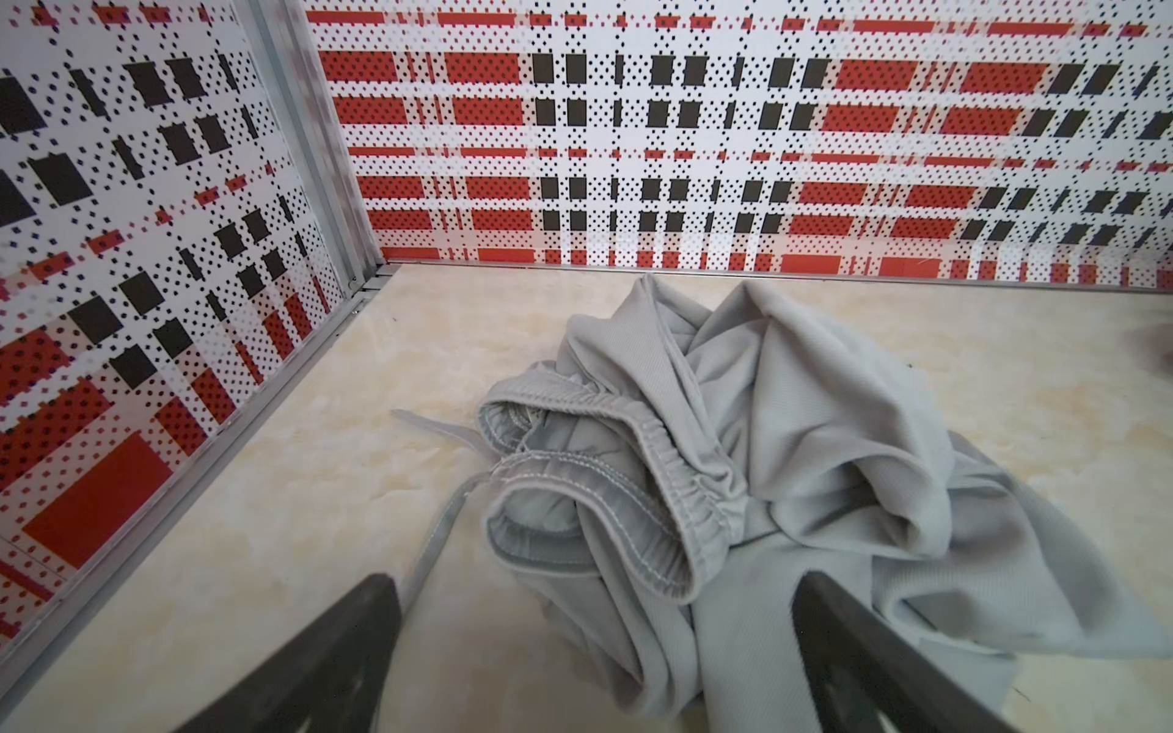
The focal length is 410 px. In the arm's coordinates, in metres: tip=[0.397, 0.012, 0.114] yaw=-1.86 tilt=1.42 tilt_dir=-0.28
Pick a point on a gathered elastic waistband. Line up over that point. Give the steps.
Gathered elastic waistband: at (672, 469)
Spot straight below the gripper: below the picture
Offset right in the picture ~ 0.030 m
Offset up in the picture ~ 0.053 m
Picture right, in the arm's axes = (cos(yaw), sin(yaw)) = (cos(-1.86), sin(-1.86)) = (-0.285, -0.958)
Picture up, in the arm's axes = (-sin(yaw), cos(yaw)) = (0.958, -0.285)
Move = offset right * picture right + offset up * picture up = 0.030 * (-0.285, -0.958) + 0.053 * (0.958, -0.285) = (0.042, -0.044) m
New position = tip + move = (0.397, 0.012) + (0.042, -0.044) = (0.439, -0.032) m
Distance to move = sqrt(0.042**2 + (-0.044)**2) = 0.061 m
Already lined up (within 0.02 m)? 0.061 >= 0.02, so no
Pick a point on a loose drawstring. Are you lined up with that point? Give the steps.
Loose drawstring: at (437, 539)
Spot straight below the gripper: below the picture
Offset right in the picture ~ -0.081 m
Offset up in the picture ~ 0.078 m
Picture right, in the arm's axes = (cos(yaw), sin(yaw)) = (cos(-1.86), sin(-1.86)) = (-0.285, -0.958)
Picture up, in the arm's axes = (-sin(yaw), cos(yaw)) = (0.958, -0.285)
Move = offset right * picture right + offset up * picture up = -0.081 * (-0.285, -0.958) + 0.078 * (0.958, -0.285) = (0.098, 0.055) m
New position = tip + move = (0.397, 0.012) + (0.098, 0.055) = (0.495, 0.067) m
Distance to move = sqrt(0.098**2 + 0.055**2) = 0.112 m
Lined up (within 0.02 m)? 0.112 >= 0.02, so no
